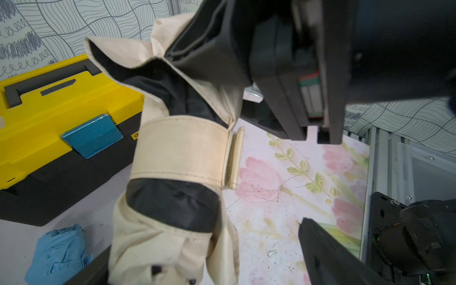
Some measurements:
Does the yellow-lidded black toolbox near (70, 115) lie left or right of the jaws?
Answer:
The answer is left.
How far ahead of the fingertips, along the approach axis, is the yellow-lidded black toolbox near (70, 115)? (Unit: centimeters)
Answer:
Looks like 16 cm.
